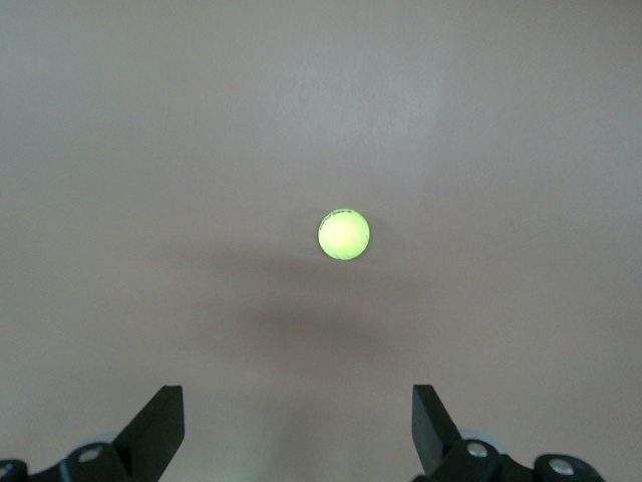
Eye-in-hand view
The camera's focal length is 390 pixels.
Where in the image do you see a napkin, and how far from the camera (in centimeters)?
not found
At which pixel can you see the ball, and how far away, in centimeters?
(344, 234), 52 cm
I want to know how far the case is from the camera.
no case in this image
